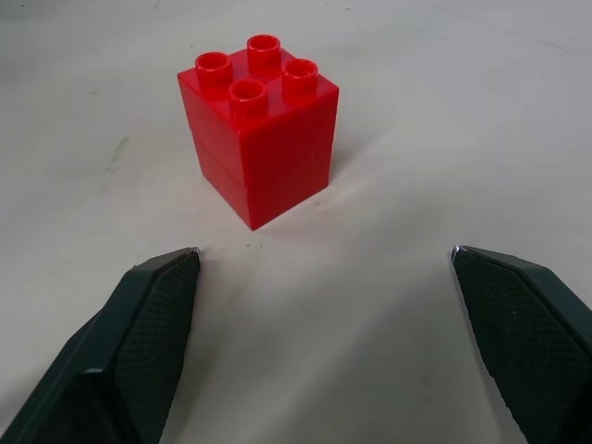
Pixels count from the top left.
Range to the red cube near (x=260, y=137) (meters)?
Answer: It's about 0.085 meters away.
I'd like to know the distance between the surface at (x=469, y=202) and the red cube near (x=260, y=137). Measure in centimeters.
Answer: They're about 6.8 centimeters apart.
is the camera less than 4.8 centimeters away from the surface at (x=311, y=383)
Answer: no
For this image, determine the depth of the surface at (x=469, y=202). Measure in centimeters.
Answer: 11.1 centimeters or so.
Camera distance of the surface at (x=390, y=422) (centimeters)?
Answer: It's roughly 7.7 centimeters from the lens.
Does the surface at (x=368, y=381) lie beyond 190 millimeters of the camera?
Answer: no
